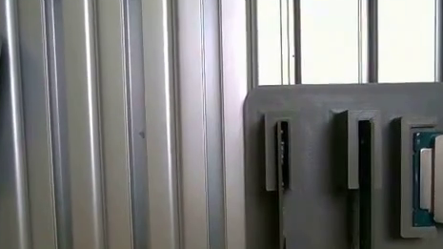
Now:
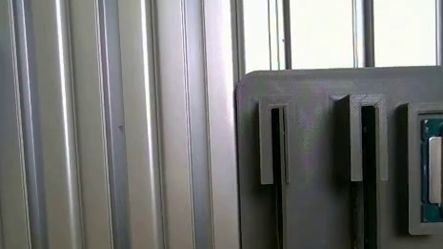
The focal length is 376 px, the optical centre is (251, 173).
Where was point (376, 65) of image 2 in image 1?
[377, 81]
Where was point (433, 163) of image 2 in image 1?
[426, 173]
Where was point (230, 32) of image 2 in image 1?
[244, 49]
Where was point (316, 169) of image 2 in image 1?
[320, 175]
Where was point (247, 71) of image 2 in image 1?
[259, 83]
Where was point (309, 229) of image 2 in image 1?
[312, 230]
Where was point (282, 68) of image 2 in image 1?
[291, 81]
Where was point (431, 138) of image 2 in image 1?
[422, 150]
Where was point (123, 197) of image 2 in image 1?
[143, 197]
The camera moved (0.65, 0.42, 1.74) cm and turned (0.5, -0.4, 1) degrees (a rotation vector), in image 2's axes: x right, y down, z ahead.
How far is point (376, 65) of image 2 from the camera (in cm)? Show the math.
Match in image 1: (377, 81)
Lens distortion: small
With the camera's turn undone = (377, 81) rotated by (-0.5, 0.4, -1) degrees = (378, 82)
Disparity in y = 82 − 65 = 17 px
Pixels from centre = 82 − 173 = -91 px
Depth = (focal length × move down − pixels from centre × move ahead) / disparity = (376 × 0.42 − (-91) × 1.74) / 17 = (157.92 − (-158.34)) / 17 = 316.26 / 17 = 18.6 cm
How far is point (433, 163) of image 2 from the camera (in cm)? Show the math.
Match in image 1: (426, 173)
Lens distortion: small
With the camera's turn undone = (426, 173) rotated by (-0.5, 0.4, -1) degrees = (429, 173)
Disparity in y = 173 − 163 = 10 px
Pixels from centre = 173 − 173 = 0 px
Depth = (focal length × move down − pixels from centre × move ahead) / disparity = (376 × 0.42 − 0 × 1.74) / 10 = (157.92 − 0) / 10 = 157.92 / 10 = 15.8 cm
